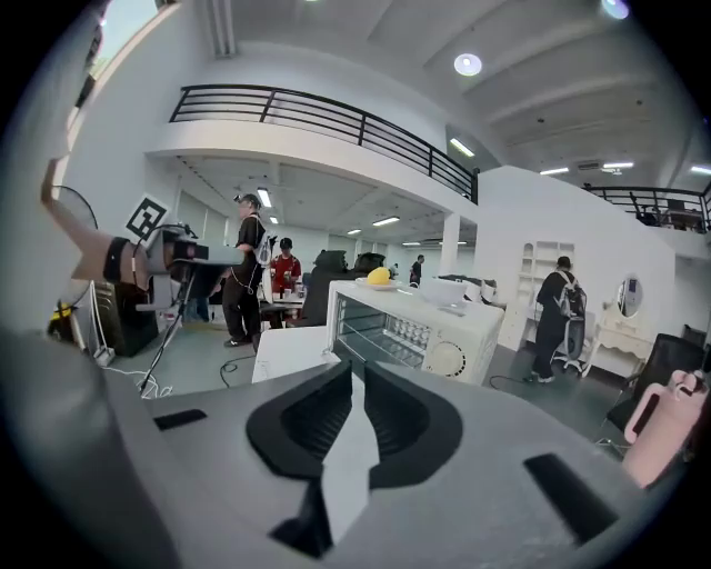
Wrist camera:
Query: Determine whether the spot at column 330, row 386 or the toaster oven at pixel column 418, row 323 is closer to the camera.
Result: The spot at column 330, row 386
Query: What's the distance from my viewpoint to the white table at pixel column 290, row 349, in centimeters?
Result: Around 54.8cm
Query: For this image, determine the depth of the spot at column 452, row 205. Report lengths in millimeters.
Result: Around 3026mm
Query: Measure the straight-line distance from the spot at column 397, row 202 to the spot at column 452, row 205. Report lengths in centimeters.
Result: Around 123.9cm
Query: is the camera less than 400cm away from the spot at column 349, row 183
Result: Yes
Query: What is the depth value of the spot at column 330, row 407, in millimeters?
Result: Around 78mm
